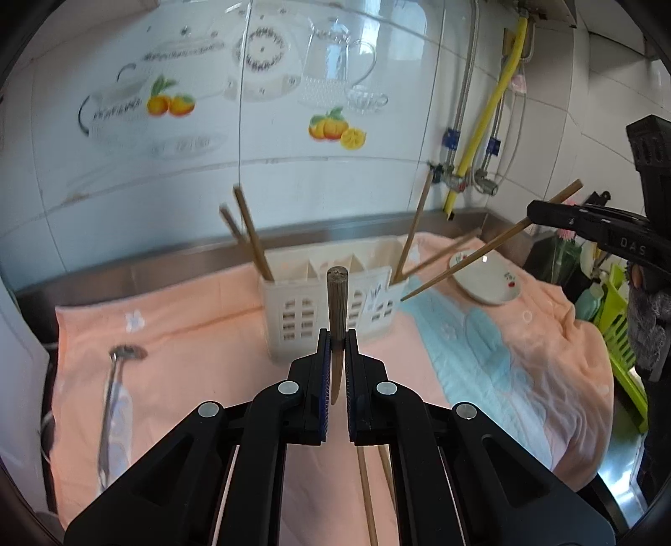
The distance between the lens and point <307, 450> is 0.242 m.
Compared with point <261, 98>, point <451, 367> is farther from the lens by 0.082 m.
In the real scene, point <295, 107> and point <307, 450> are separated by 0.433 m, point to point.
